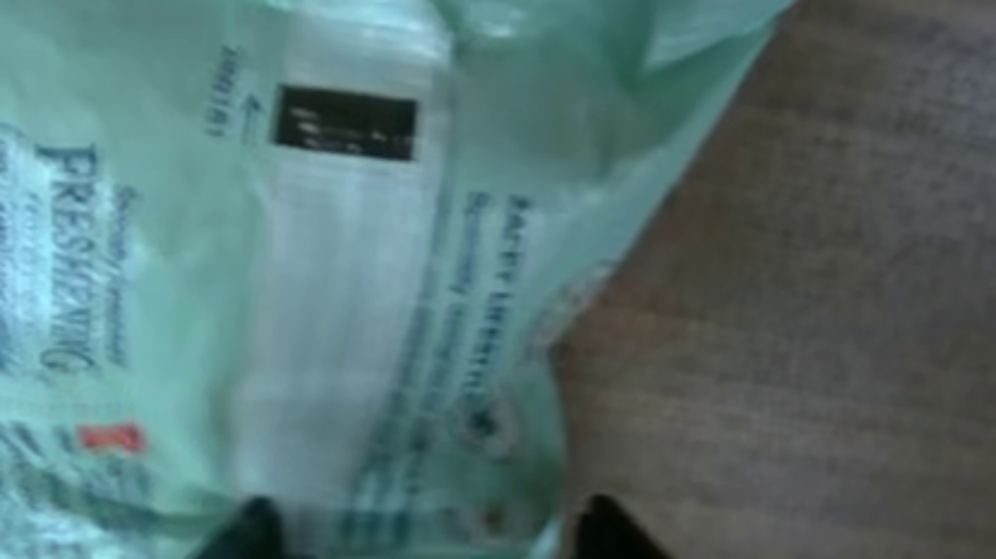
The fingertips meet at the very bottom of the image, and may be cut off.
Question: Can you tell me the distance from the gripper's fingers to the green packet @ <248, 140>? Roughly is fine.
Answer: The green packet @ <248, 140> is 5 cm away.

